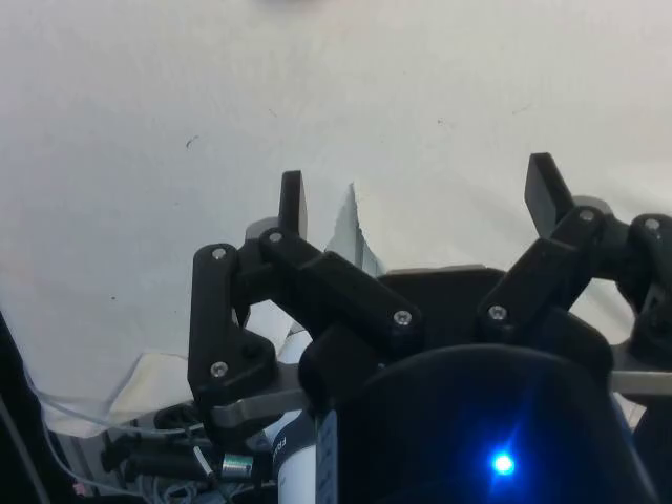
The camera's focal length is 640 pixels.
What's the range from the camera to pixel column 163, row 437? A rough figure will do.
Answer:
The range from the camera to pixel column 163, row 437 is 33 in.
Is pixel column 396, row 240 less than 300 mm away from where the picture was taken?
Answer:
no
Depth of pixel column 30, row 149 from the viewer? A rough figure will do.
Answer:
The estimated depth of pixel column 30, row 149 from the camera is 22 in.
